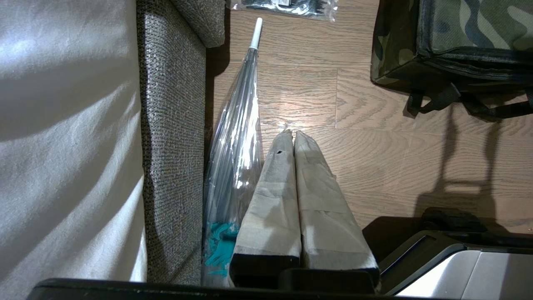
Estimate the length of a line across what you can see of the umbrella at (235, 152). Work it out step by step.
Actual size: about 10.2 cm
Edges: (211, 147), (260, 157)
Size in the image = sqrt((260 - 211)^2 + (157 - 147)^2) = 50 px
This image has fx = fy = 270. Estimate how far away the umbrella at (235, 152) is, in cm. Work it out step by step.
Depth = focal length * actual size / size in the image = 270 * 10.2 / 50 = 55.1 cm
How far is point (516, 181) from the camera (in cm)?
57.4
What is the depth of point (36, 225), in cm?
14.1
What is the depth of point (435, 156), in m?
0.576
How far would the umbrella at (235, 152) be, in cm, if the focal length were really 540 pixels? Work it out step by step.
Depth = focal length * actual size / size in the image = 540 * 10.2 / 50 = 110.2 cm
